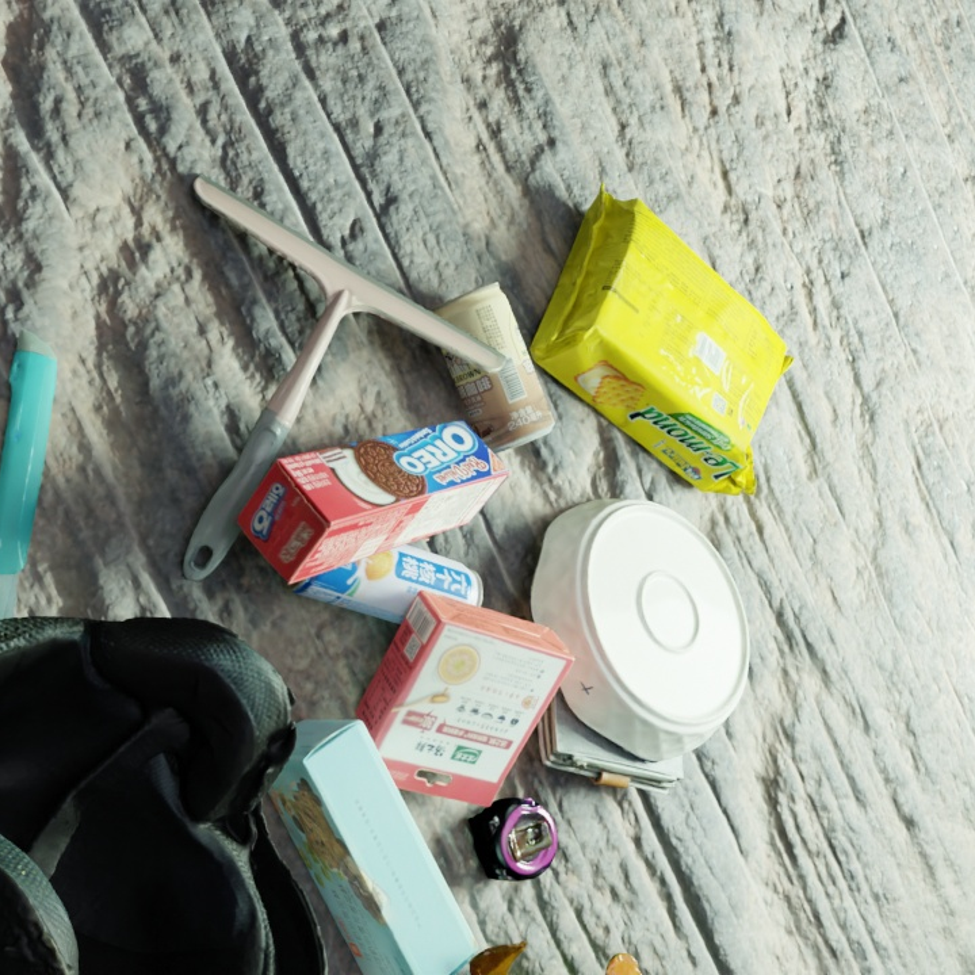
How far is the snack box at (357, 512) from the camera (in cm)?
80.2
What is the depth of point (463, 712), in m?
0.82
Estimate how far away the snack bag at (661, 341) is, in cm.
101.1
